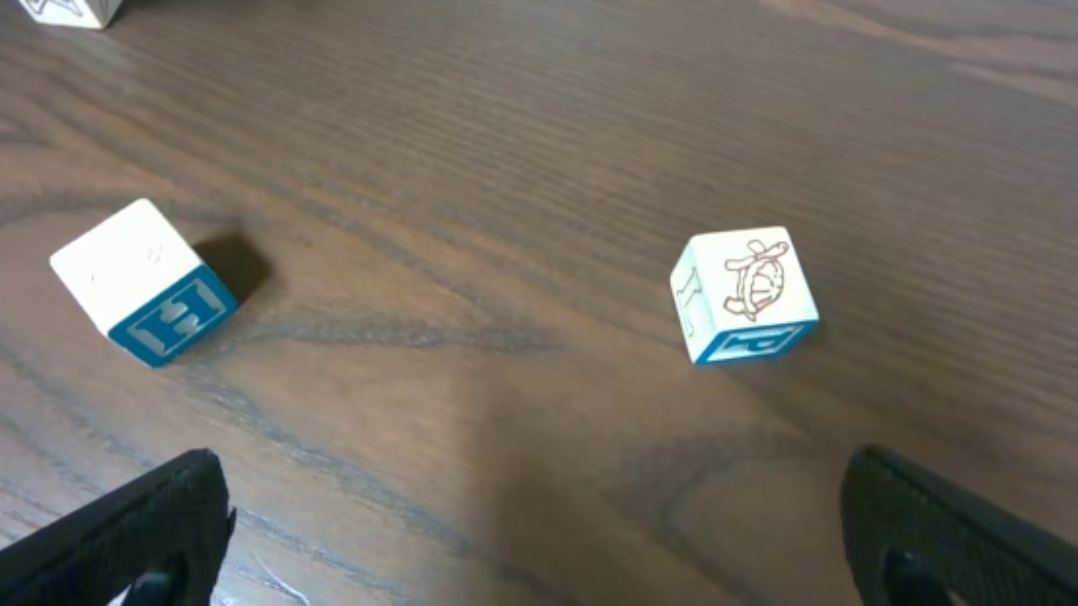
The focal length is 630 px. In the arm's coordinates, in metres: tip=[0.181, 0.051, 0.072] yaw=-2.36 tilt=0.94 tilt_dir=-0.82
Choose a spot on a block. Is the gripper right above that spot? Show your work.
Block: at (147, 289)
Going straight down, the gripper lands at: (511, 552)
Gap right in the picture ~ -0.099 m
Gap up in the picture ~ 0.060 m
Picture right, in the arm's axes = (cos(yaw), sin(yaw)) = (cos(-2.36), sin(-2.36)) = (-0.710, -0.704)
Picture up, in the arm's axes = (-sin(yaw), cos(yaw)) = (0.704, -0.710)
Move = gap right * picture right + gap up * picture up = -0.099 * (-0.710, -0.704) + 0.060 * (0.704, -0.710) = (0.113, 0.027) m
Target = tip + move = (0.181, 0.051) + (0.113, 0.027) = (0.294, 0.078) m
Distance to move = sqrt(0.113**2 + 0.027**2) = 0.116 m
Lined up (within 0.02 m)? 0.116 >= 0.02, so no
